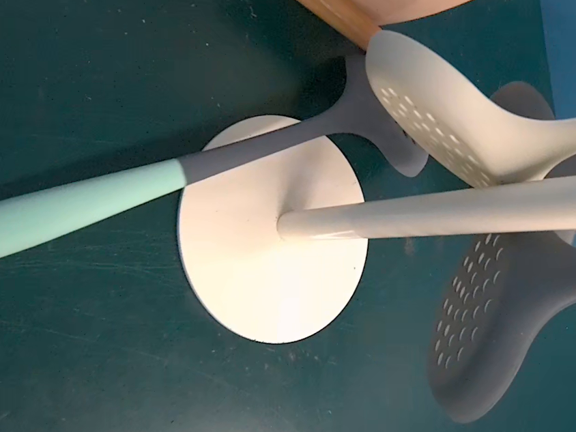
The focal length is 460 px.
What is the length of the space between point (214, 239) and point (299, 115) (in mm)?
100

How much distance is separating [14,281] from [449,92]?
0.205m

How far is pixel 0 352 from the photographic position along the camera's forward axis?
242 mm

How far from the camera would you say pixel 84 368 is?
257 millimetres

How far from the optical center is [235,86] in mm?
305

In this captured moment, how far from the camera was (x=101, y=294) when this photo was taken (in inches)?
10.34

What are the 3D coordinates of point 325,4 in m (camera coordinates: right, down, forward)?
(0.025, -0.126, 0.295)

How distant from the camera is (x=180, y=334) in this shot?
281 millimetres

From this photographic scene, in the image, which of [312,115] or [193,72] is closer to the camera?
[193,72]

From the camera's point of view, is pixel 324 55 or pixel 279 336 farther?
pixel 324 55

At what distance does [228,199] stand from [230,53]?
0.085 m

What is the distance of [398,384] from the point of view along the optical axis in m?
0.369

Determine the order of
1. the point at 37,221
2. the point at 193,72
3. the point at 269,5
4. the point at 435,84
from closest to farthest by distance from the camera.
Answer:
the point at 435,84 → the point at 37,221 → the point at 193,72 → the point at 269,5

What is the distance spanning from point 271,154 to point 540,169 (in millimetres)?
183

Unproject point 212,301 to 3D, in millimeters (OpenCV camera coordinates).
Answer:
(-39, 46, 289)

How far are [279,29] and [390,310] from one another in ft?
0.701

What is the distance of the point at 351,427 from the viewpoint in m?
0.341

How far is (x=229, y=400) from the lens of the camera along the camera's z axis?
294 mm

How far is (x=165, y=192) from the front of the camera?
270mm

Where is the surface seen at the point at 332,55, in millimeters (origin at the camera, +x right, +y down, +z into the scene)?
(35, -112, 347)

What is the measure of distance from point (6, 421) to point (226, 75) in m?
0.191

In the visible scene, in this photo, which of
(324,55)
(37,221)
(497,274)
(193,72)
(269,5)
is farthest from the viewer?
(324,55)

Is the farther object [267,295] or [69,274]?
[267,295]
